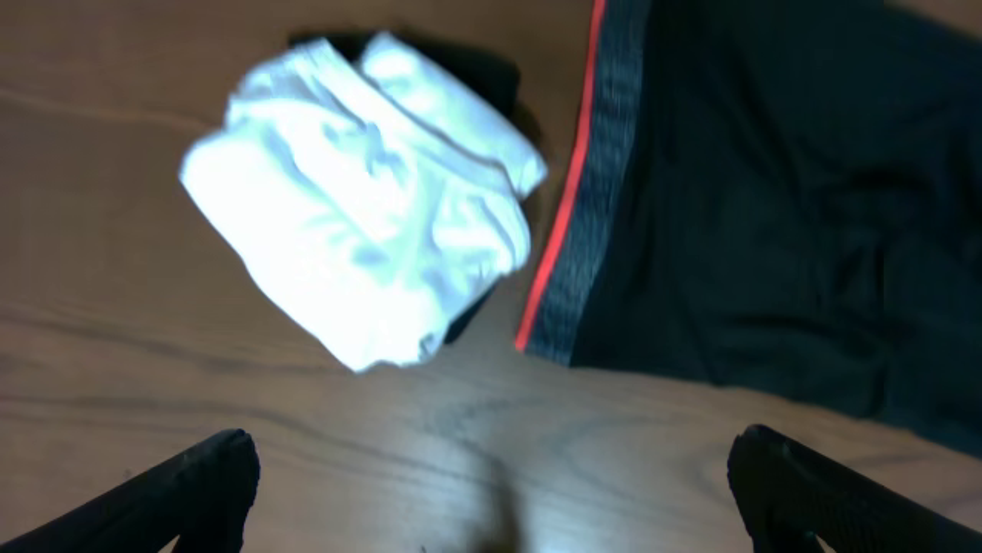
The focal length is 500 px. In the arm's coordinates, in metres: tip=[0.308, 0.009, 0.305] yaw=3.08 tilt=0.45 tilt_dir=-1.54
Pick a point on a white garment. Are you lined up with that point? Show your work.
White garment: pixel (359, 175)
Going straight down, the gripper lands at: (508, 316)
Offset right in the picture ≈ -0.101 m
Offset up in the picture ≈ 0.099 m
Picture right, in the arm's axes = (cos(yaw), sin(yaw)) = (cos(3.08), sin(3.08)) = (-0.998, 0.062)
Picture up, in the arm's axes = (-sin(yaw), cos(yaw)) = (-0.062, -0.998)
Move = offset right · picture right + offset up · picture up = -0.101 · (-0.998, 0.062) + 0.099 · (-0.062, -0.998) = (0.095, -0.105) m
New position = tip + move = (0.308, 0.009) + (0.095, -0.105) = (0.403, -0.096) m
Length of the move = √(0.095² + (-0.105)²) = 0.142 m
Lined up (within 0.02 m)? 0.142 ≥ 0.02, so no
